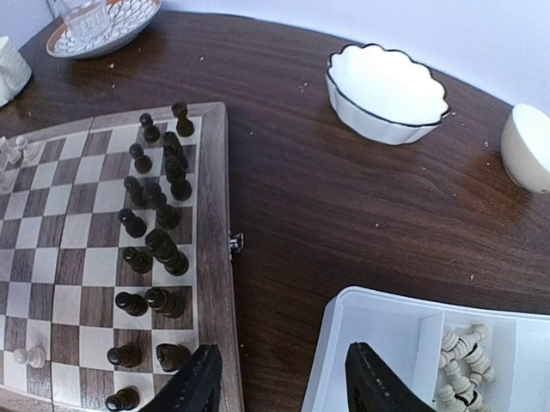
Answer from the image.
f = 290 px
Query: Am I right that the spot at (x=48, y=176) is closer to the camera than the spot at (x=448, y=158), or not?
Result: yes
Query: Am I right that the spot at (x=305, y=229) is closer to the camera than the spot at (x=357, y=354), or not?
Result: no
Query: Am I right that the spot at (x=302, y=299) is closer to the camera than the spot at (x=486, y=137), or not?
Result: yes
